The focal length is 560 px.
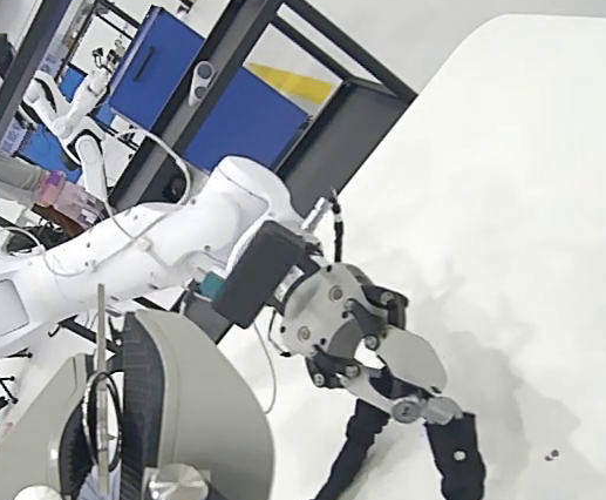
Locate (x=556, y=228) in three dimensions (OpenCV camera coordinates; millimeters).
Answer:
(199, -14, 533)

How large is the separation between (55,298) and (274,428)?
0.952 feet

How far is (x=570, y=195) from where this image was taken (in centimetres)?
54.1

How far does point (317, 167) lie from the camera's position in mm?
1417

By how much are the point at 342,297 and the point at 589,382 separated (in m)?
0.173

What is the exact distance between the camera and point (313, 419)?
605 mm

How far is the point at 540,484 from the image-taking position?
0.409 meters

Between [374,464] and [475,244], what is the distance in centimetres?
22.3

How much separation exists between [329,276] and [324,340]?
0.162ft

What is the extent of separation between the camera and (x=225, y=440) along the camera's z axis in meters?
0.095

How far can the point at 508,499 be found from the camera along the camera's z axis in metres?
0.418

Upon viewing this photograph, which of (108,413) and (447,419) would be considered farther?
(447,419)

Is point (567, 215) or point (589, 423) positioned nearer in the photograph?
point (589, 423)

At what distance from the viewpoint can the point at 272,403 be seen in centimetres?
66.9

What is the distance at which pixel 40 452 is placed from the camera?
8.7 centimetres

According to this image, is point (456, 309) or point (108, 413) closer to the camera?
point (108, 413)

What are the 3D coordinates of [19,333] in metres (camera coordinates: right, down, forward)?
(-0.308, 0.086, 0.562)
